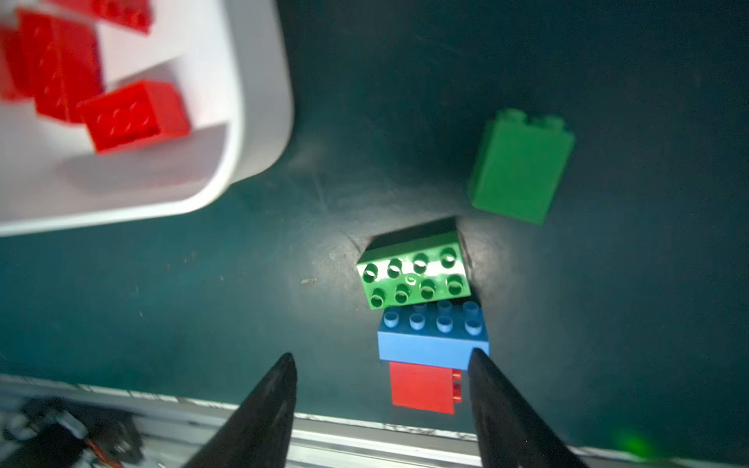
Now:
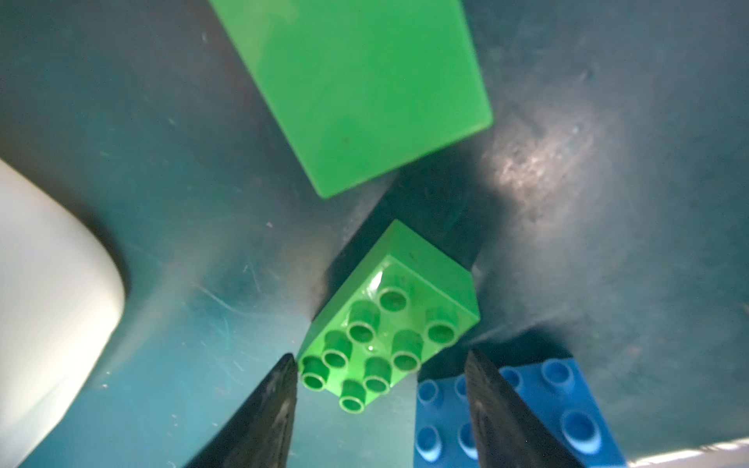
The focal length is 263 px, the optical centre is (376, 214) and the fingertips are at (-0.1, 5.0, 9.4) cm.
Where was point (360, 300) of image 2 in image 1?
[424, 254]
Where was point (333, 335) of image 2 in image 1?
[396, 261]
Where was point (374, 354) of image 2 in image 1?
[410, 285]
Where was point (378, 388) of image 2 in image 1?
[400, 300]
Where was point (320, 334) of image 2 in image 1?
[391, 259]
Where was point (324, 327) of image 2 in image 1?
[396, 257]
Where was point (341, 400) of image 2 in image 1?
[372, 297]
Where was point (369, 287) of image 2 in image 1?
[436, 252]
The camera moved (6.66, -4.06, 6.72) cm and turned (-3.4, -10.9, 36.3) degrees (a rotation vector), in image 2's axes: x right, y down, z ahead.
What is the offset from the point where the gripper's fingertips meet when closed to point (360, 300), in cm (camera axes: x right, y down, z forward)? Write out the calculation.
In image 1: (424, 254)
Lens distortion: small
With the camera's turn undone = (424, 254) rotated by (3.4, 10.9, -36.3) degrees = (485, 187)
Disparity in x = 485 - 360 = 125 px
Pixels from centre = 485 - 376 = 109 px
Depth = (focal length * move right - pixels from centre * move ahead) / disparity = (263 * 6.66 - 109 * 6.72) / 125 = (1751.58 - 732.48) / 125 = 1019.1 / 125 = 8.2 cm
Right of the camera ~ -0.5 cm
Down from the camera ~ 2.5 cm
Offset = (right, down, depth) - fingertips = (-0.5, 2.5, 8.2) - (-0.1, 5.0, 9.4) = (-0.4, -2.5, -1.2) cm
Between the fingers? no
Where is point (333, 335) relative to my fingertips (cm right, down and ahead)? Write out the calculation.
In image 1: (396, 261)
Lens distortion: small
With the camera's turn undone = (396, 261) rotated by (3.4, 10.9, -36.3) degrees = (464, 210)
Disparity in x = 464 - 333 = 131 px
Pixels from centre = 464 - 376 = 88 px
Depth = (focal length * move right - pixels from centre * move ahead) / disparity = (263 * 6.66 - 88 * 6.72) / 131 = (1751.58 - 591.36) / 131 = 1160.22 / 131 = 8.9 cm
Right of the camera ~ -1.5 cm
Down from the camera ~ 3.8 cm
Offset = (right, down, depth) - fingertips = (-1.5, 3.8, 8.9) - (-0.1, 5.0, 9.4) = (-1.4, -1.2, -0.5) cm
Between the fingers? maybe
